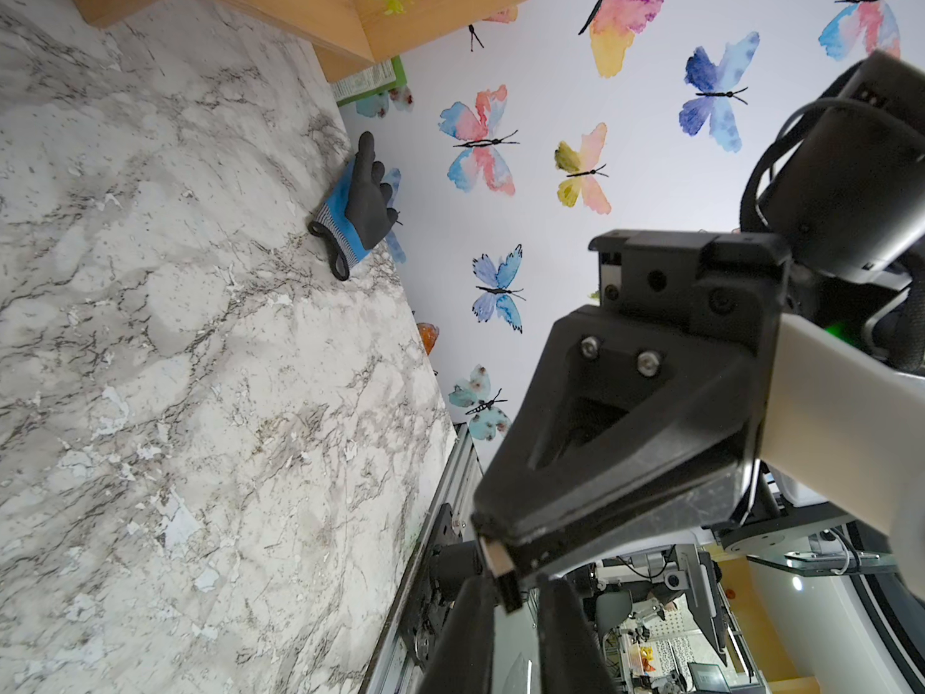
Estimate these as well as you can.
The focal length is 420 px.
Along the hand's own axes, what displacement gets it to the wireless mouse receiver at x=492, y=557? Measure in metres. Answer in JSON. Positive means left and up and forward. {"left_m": 0.005, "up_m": 0.018, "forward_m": -0.004}
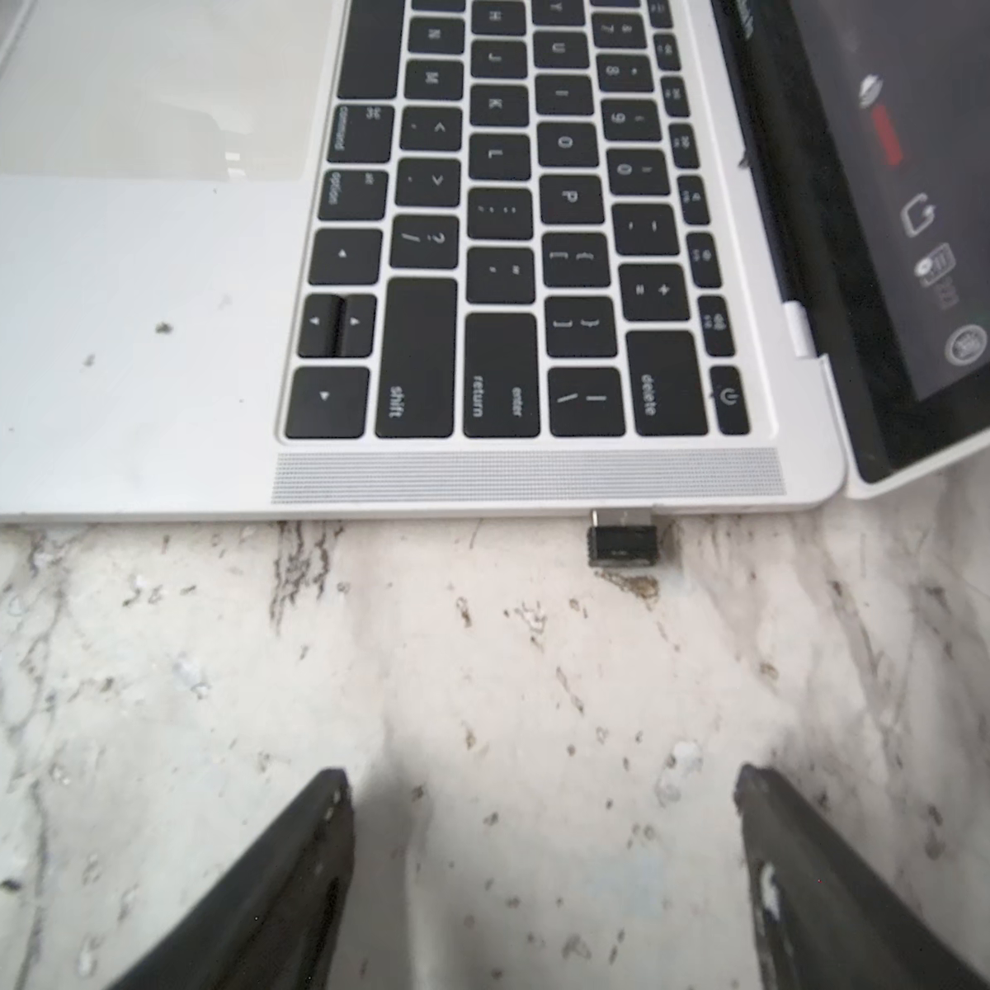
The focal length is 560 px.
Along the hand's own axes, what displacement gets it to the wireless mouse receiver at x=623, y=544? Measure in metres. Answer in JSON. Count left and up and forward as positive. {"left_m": -0.017, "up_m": 0.029, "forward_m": 0.033}
